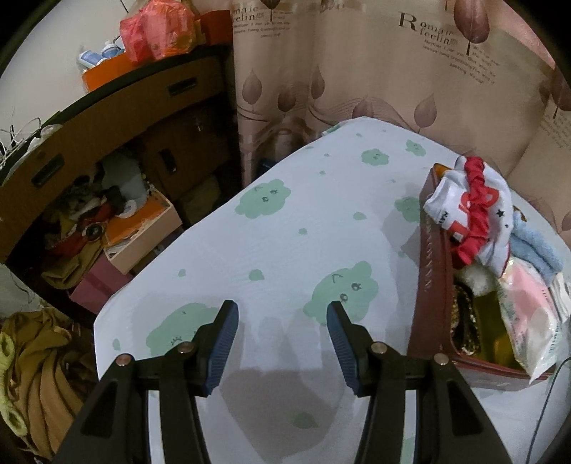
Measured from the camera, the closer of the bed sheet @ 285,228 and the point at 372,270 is the point at 372,270.
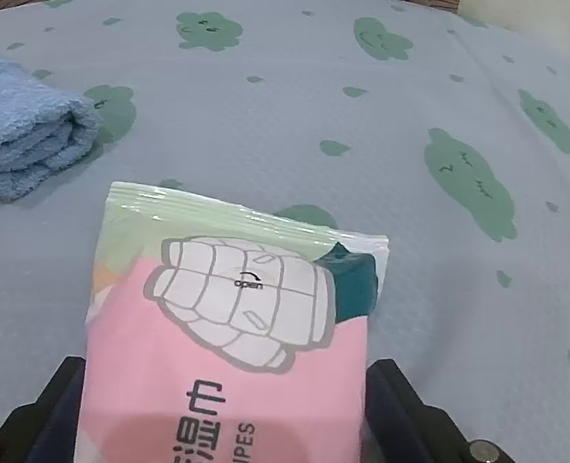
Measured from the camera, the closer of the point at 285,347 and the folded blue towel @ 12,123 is the point at 285,347.
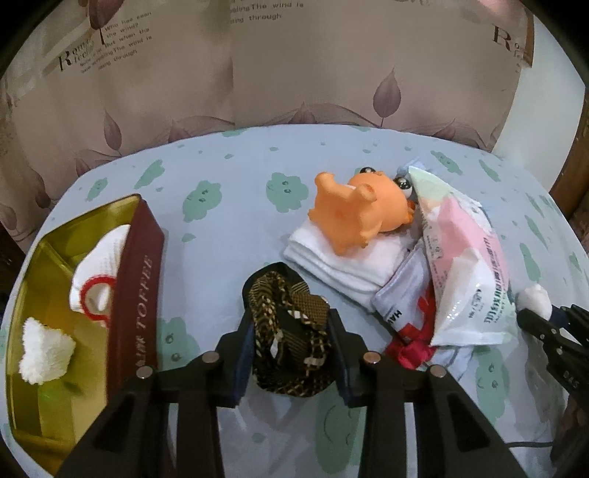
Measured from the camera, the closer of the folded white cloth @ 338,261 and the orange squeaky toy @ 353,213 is the orange squeaky toy.
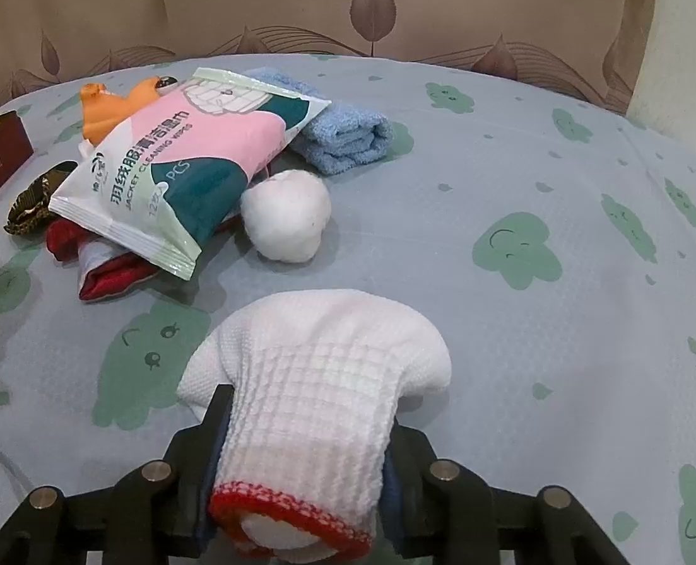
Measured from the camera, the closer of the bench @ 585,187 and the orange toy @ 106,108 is the orange toy.
